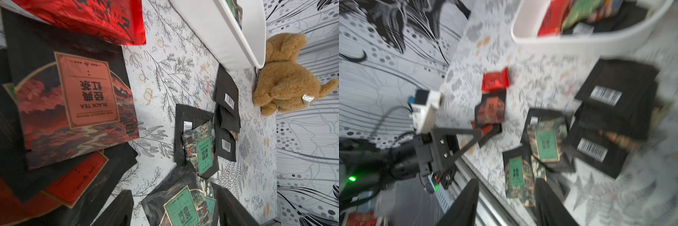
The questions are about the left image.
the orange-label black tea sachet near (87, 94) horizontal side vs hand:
left
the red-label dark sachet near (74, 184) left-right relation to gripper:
left
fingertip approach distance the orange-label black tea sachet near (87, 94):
4 centimetres
